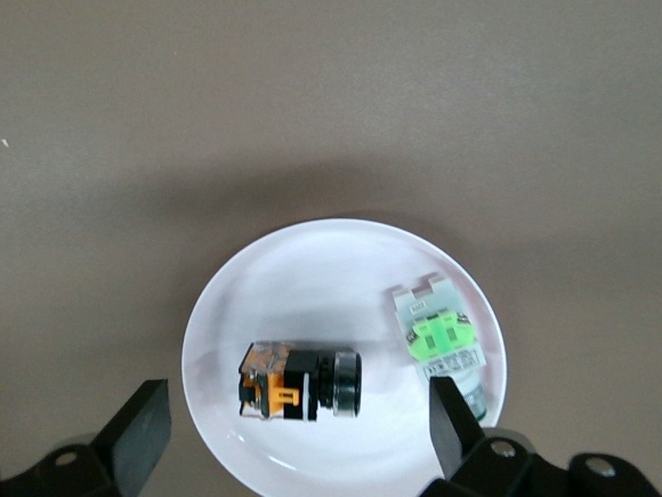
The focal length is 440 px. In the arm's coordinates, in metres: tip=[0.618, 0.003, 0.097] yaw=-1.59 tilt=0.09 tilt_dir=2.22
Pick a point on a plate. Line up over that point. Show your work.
Plate: pixel (314, 280)
Going straight down, the gripper lands at: (319, 298)
Error right in the image ~ -0.002 m
Error up in the image ~ 0.011 m
Image right, in the arm's axes = (cos(yaw), sin(yaw)) = (cos(-1.59), sin(-1.59)) = (-0.019, -1.000)
Image up, in the arm's axes = (-sin(yaw), cos(yaw)) = (1.000, -0.019)
Move = error right * image right + error up * image up = -0.002 * (-0.019, -1.000) + 0.011 * (1.000, -0.019) = (0.011, 0.002) m
New position = tip + move = (0.618, 0.003) + (0.011, 0.002) = (0.629, 0.005) m
Distance to move = sqrt(0.011**2 + 0.002**2) = 0.011 m
Lined up before moving (within 0.02 m)? 0.011 < 0.02, so yes
